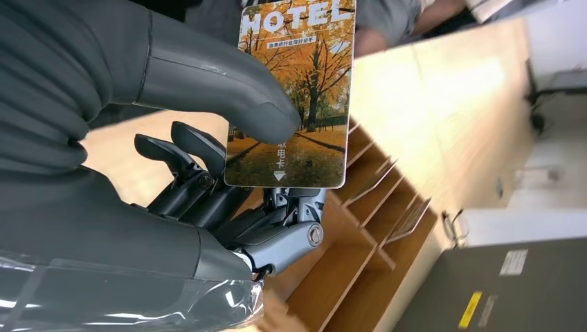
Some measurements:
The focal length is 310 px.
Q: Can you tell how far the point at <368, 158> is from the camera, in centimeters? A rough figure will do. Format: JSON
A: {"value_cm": 41}
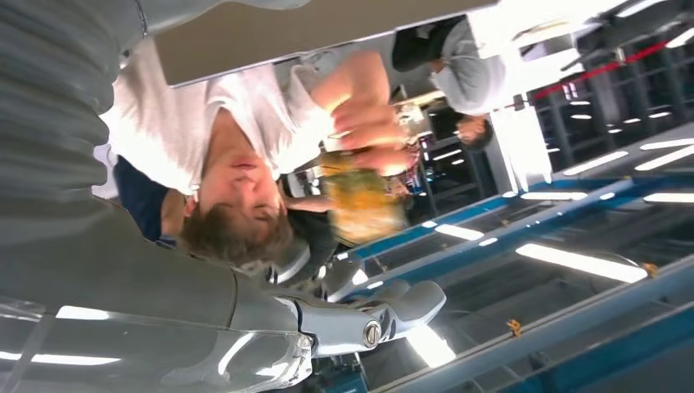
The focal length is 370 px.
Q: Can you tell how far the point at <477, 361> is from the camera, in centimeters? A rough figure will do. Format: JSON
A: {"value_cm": 292}
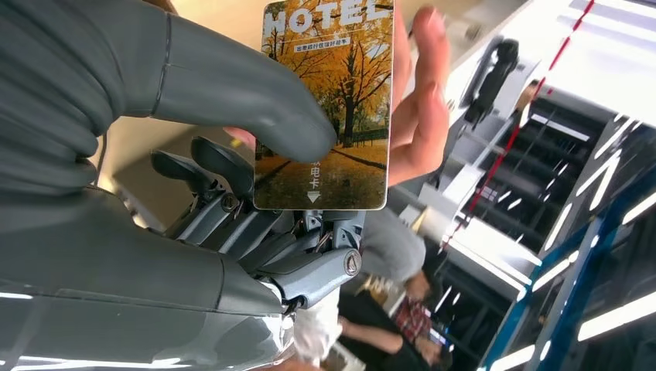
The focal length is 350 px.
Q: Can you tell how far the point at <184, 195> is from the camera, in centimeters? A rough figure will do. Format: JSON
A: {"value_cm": 50}
